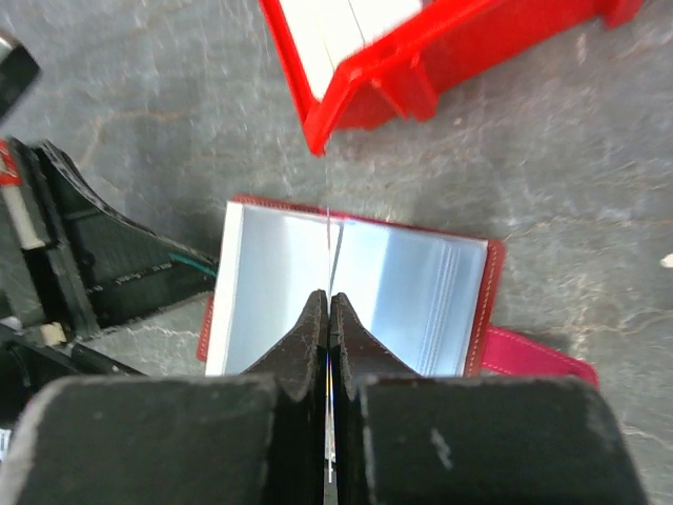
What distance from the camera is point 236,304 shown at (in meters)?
0.209

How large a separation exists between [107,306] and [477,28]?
214 mm

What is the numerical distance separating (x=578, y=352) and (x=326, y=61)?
173 mm

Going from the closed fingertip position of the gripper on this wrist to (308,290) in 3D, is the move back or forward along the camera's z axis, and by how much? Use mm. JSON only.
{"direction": "forward", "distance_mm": 80}

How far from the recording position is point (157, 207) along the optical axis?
0.285m

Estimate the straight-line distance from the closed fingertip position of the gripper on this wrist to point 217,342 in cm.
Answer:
9.0

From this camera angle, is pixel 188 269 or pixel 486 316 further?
pixel 188 269

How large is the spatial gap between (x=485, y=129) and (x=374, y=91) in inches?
2.84

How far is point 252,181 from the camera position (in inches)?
10.03

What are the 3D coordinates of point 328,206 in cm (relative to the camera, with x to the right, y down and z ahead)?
(-0.3, -2.7, 23.5)

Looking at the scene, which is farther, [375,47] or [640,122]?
[640,122]

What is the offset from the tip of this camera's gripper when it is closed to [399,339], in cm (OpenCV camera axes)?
(3.5, 2.6, 6.2)

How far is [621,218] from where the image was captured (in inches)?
7.14

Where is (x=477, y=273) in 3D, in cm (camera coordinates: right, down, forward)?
(6.9, 0.9, 19.8)

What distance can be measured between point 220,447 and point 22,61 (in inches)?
9.80

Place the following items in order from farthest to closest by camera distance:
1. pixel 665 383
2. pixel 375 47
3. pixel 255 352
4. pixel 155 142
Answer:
pixel 155 142, pixel 255 352, pixel 665 383, pixel 375 47

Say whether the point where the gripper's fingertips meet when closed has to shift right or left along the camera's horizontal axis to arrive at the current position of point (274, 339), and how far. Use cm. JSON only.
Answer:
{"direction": "left", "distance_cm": 3.2}

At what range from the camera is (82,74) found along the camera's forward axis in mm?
313

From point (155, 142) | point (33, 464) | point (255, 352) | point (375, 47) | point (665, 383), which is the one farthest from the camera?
point (155, 142)

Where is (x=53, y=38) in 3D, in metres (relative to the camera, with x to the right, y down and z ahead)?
(-0.224, -0.172, 0.325)

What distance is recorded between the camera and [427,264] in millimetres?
206

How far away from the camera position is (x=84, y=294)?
0.656ft

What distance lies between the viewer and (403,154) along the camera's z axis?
0.717 ft

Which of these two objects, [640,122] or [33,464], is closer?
[33,464]

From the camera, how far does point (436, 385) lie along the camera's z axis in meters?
0.034

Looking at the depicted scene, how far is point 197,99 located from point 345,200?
0.127 m

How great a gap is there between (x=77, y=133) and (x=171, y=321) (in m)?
0.168
